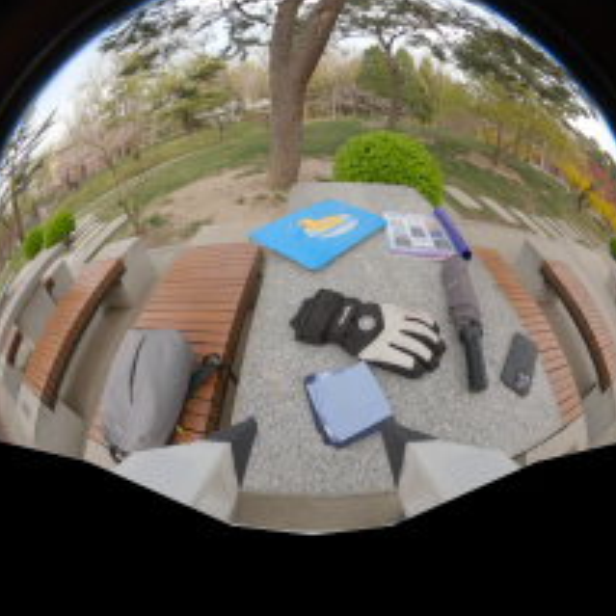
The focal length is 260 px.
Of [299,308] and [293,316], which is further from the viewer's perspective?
[299,308]

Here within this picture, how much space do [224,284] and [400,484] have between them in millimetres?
1099

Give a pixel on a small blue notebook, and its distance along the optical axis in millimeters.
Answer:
[348, 403], 319 millimeters

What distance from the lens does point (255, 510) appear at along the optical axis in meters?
0.750

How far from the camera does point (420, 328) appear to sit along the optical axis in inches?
14.98

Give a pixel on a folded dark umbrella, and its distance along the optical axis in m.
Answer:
(464, 319), 0.382 m

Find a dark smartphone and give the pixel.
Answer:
(519, 362)

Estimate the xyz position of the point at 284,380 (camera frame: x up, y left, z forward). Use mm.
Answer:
(-109, 35, 369)

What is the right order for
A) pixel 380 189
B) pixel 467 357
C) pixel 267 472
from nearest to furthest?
pixel 267 472 < pixel 467 357 < pixel 380 189

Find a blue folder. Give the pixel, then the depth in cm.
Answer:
(319, 232), 64.2 cm

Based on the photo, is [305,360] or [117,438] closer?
[305,360]

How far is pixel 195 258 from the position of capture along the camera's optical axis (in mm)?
1282

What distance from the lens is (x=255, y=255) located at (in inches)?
49.32

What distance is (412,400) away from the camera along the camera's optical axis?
0.330m

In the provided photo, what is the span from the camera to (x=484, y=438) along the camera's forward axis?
10.39 inches

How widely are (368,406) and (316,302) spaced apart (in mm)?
195

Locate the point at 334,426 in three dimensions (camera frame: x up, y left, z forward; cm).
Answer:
(-15.1, -3.3, 29.5)

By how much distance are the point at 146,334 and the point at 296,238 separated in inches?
22.37

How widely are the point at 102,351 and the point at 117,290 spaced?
484 mm

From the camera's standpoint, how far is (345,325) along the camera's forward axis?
0.399 meters

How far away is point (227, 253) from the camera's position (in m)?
1.292

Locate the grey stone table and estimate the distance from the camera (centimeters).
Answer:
[284, 403], 34.1 centimeters

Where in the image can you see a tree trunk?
(296, 85)
